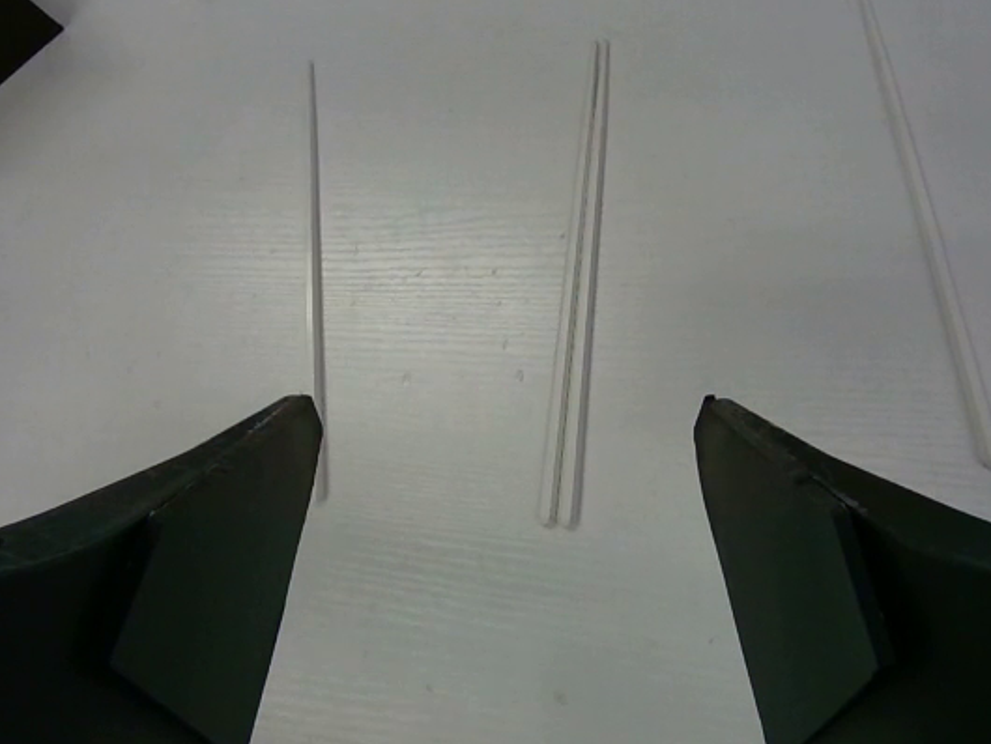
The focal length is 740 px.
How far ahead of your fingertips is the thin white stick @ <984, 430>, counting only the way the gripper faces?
roughly 0.069 metres
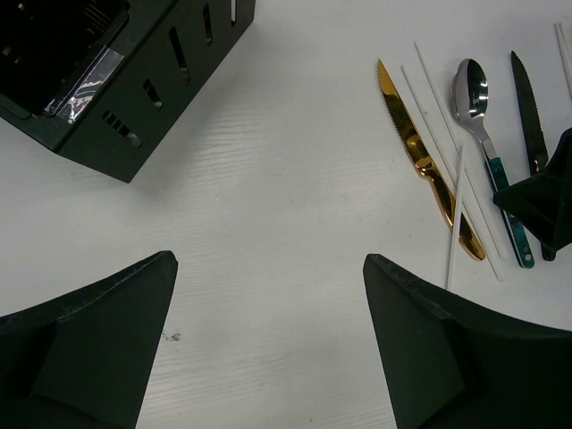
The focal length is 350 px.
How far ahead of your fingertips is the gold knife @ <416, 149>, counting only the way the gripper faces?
roughly 0.182 metres
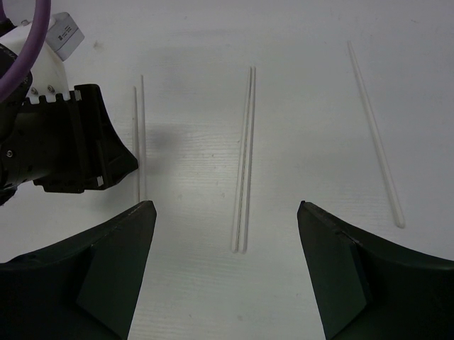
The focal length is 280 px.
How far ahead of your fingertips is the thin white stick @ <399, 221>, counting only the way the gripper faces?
roughly 0.065 metres
